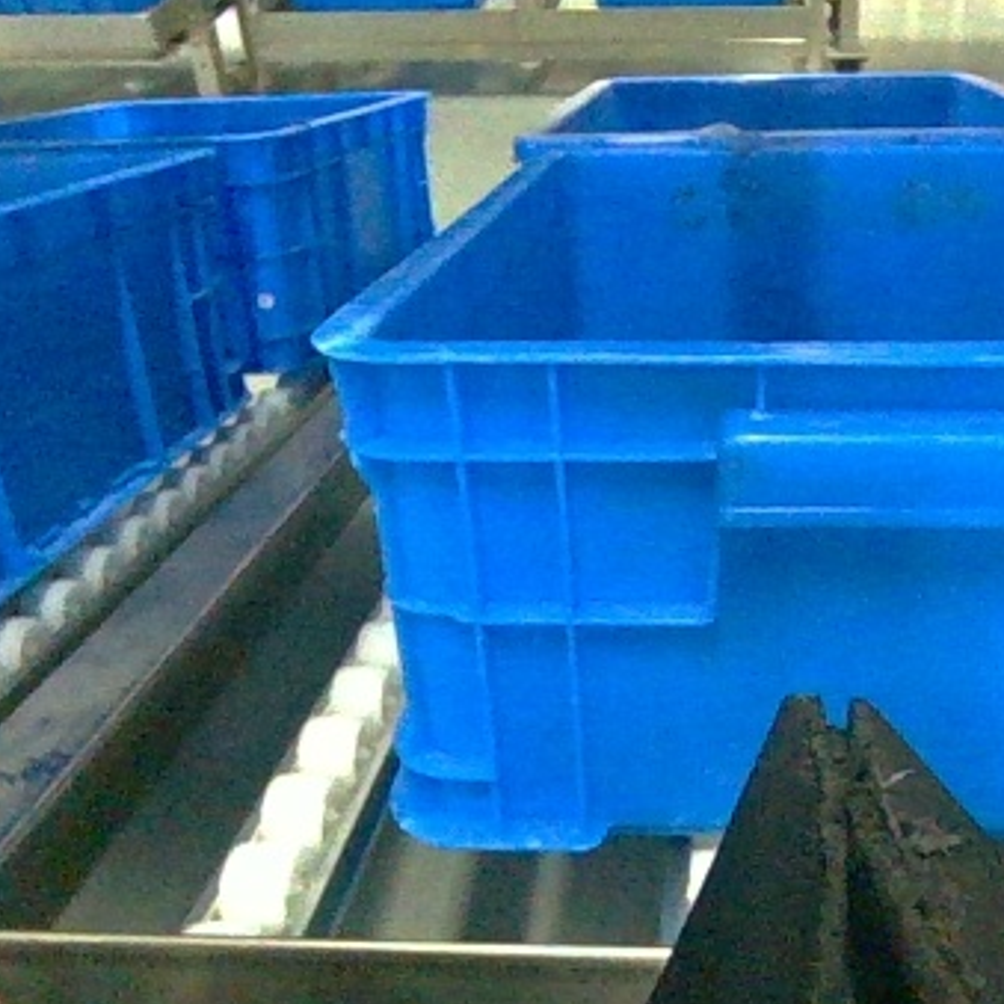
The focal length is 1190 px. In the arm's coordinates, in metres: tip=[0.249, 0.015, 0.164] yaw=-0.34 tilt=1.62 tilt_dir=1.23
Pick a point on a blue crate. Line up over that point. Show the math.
Blue crate: at (724, 430)
Going straight down, the gripper lands at: (786, 796)
Gap right in the image ≈ 0.000 m
Gap up in the image ≈ 0.198 m
Image right, in the arm's axes = (cos(yaw), sin(yaw)) = (cos(-0.34), sin(-0.34)) = (0.943, -0.333)
Image up, in the arm's axes = (-sin(yaw), cos(yaw)) = (0.333, 0.943)
Move = gap right * image right + gap up * image up = 0.000 * (0.943, -0.333) + 0.198 * (0.333, 0.943) = (0.066, 0.187) m
Target = tip + move = (0.249, 0.015) + (0.066, 0.187) = (0.315, 0.202) m
Length of the move = sqrt(0.066^2 + 0.187^2) = 0.198 m
Lined up to begin with (within 0.02 m)? 0.198 >= 0.02, so no
